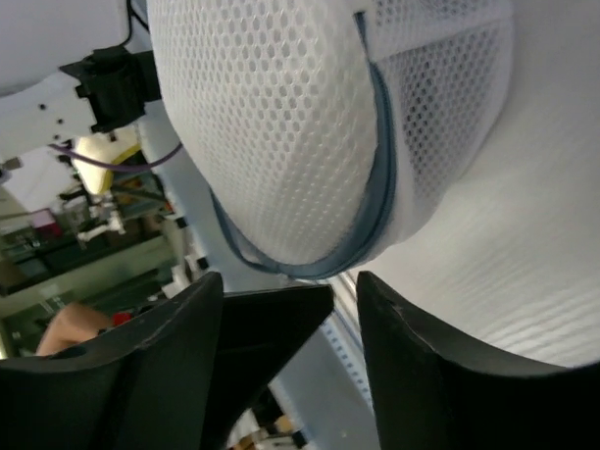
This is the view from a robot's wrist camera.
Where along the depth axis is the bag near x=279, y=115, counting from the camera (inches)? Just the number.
4.8
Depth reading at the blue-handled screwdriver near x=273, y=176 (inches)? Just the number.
Not found.
